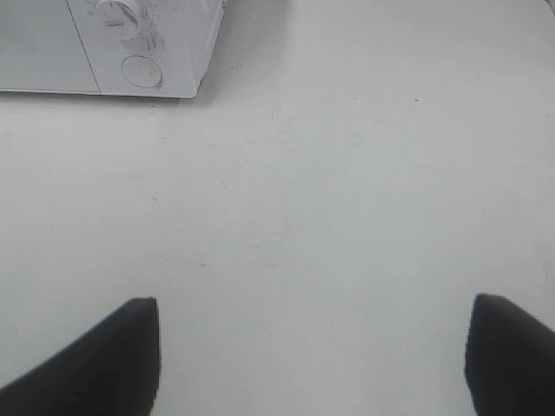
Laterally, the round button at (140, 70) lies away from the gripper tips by 6.0 in to the left.
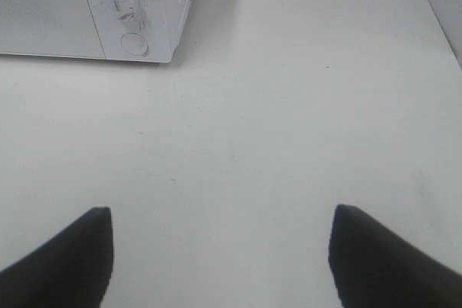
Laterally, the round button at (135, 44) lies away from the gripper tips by 4.1 in to the left.
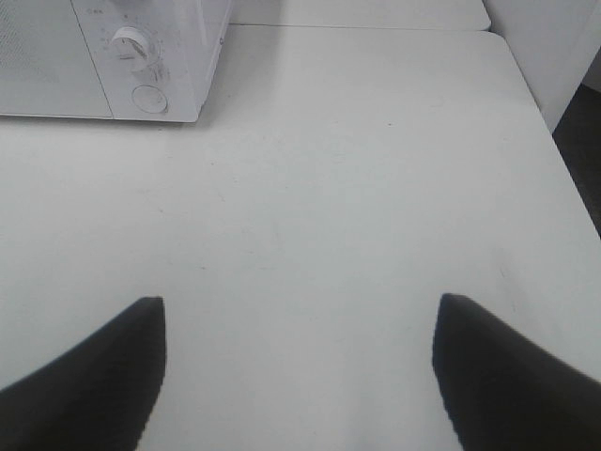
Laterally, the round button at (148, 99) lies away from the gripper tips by 6.0 in to the left.
